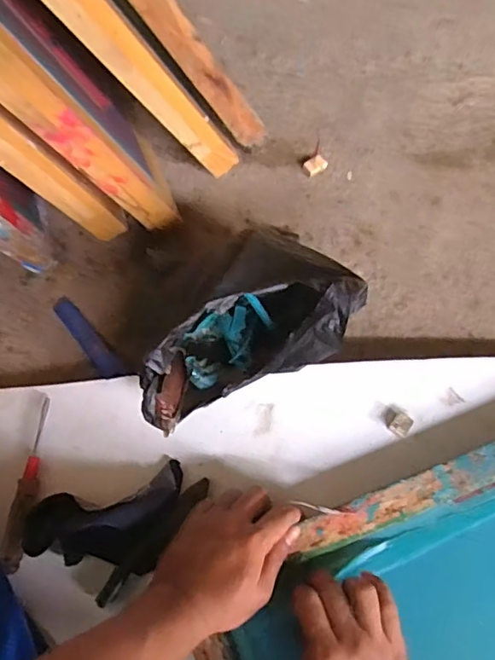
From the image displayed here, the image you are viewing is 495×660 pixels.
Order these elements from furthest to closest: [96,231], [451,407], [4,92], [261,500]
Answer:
[96,231] → [451,407] → [261,500] → [4,92]

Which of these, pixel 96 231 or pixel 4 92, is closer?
pixel 4 92

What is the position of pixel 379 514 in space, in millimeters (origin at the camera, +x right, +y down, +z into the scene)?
(124, 173, 496)

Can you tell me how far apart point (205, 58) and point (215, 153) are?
0.123m

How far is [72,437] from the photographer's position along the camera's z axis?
1.824 feet

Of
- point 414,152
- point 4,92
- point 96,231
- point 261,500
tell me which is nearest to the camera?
point 4,92

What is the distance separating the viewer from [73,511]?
0.519 metres

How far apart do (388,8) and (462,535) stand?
2.464ft

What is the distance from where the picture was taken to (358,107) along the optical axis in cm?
74.3

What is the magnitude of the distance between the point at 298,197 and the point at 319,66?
0.754ft

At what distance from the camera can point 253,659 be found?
491mm

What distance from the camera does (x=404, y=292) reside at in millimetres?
632

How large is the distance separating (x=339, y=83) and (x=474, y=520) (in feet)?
1.967

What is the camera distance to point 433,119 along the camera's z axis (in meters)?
0.726

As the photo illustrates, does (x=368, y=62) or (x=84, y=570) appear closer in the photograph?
(x=84, y=570)

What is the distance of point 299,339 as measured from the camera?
461 millimetres

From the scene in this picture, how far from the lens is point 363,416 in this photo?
1.813 feet

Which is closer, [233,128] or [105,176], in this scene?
[105,176]

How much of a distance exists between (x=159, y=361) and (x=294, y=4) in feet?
2.180

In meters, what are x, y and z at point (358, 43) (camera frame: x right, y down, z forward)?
(0.166, -0.428, 0.787)

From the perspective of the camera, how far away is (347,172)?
27.26 inches

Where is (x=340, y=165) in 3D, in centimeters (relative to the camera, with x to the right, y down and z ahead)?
(12.3, -21.8, 69.7)

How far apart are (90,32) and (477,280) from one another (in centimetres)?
49.2
